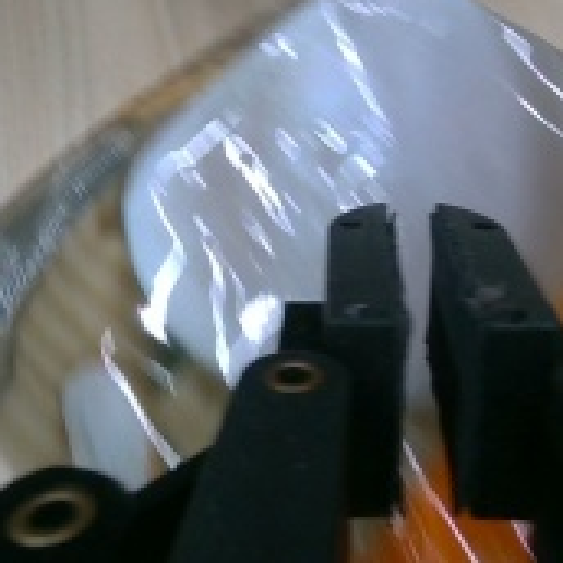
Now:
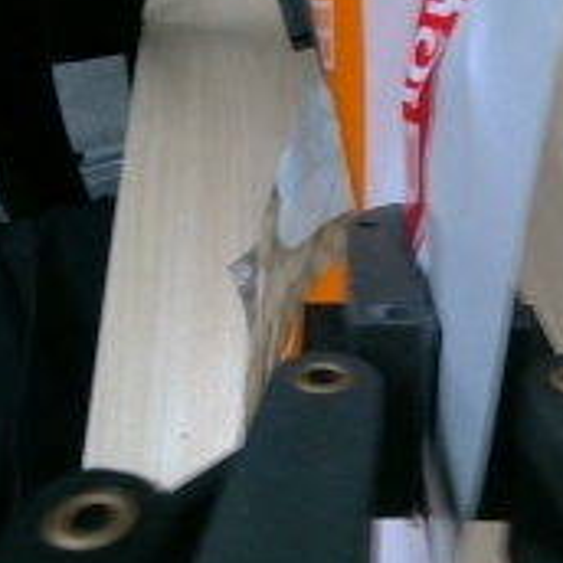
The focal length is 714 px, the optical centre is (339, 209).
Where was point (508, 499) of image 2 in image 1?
on the gripper
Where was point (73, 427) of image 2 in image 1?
out of view
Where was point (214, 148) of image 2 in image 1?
out of view
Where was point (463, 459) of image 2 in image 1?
moved
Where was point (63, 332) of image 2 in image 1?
out of view
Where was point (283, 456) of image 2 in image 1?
on the gripper
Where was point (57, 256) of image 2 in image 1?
out of view
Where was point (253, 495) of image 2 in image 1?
on the gripper
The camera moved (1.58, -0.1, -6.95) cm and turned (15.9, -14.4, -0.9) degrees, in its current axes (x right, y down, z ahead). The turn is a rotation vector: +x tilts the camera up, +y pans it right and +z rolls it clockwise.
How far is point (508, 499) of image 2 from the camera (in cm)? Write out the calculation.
Match in image 1: it moves with the camera, so can't triangulate
Depth ≈ 7.5 cm
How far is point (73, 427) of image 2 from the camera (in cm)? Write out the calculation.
Match in image 1: out of view, so can't triangulate
Depth ≈ 29.3 cm
